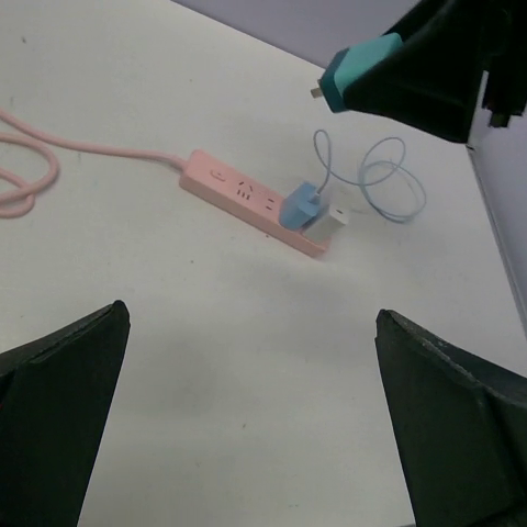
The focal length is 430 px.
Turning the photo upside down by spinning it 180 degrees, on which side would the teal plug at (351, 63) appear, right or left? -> left
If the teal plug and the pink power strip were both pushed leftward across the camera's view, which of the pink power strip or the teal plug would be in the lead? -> the pink power strip
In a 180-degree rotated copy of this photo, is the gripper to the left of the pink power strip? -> yes
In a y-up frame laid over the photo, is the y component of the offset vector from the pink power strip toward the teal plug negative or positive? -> positive
